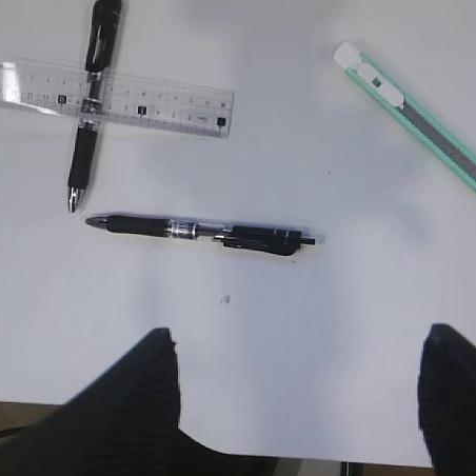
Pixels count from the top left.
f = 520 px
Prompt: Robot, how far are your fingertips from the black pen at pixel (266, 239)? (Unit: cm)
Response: 19.5 cm

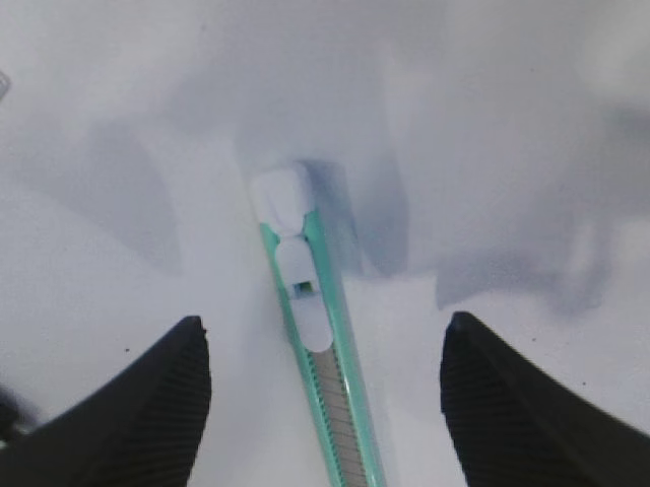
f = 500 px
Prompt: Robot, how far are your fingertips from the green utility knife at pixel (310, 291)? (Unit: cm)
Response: 1.2 cm

